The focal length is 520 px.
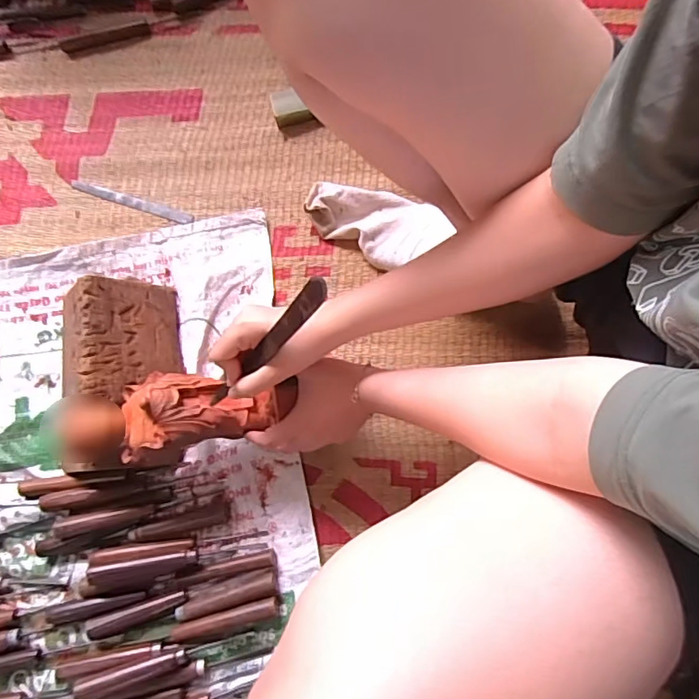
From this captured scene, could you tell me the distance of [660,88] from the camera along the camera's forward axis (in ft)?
0.847

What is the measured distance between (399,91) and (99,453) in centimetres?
42.5

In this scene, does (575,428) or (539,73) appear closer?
(575,428)

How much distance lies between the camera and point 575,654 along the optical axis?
25.2 cm

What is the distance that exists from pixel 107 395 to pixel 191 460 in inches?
4.51

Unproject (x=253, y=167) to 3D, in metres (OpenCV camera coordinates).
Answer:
(-0.123, -0.233, 0.663)

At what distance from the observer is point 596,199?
0.313 m

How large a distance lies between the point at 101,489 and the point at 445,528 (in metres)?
0.423

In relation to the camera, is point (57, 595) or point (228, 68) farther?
point (228, 68)

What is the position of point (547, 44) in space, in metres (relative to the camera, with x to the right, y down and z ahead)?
(0.128, -0.196, 0.333)

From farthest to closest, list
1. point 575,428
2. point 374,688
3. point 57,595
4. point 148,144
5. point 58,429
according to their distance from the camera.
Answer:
point 148,144, point 57,595, point 58,429, point 575,428, point 374,688

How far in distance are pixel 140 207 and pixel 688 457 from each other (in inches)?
25.04

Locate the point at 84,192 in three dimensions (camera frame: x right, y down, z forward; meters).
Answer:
(-0.335, -0.199, 0.658)

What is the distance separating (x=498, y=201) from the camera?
1.251 feet

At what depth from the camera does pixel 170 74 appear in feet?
2.266

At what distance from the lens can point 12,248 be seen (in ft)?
2.098

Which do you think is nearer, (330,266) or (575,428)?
(575,428)

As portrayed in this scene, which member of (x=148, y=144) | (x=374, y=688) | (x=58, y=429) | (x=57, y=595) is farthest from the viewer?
(x=148, y=144)

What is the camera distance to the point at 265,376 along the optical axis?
456 millimetres

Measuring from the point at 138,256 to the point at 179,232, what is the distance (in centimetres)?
5.6

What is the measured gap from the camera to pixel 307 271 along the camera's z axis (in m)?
0.630

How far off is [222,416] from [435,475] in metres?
0.243

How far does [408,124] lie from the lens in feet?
1.172
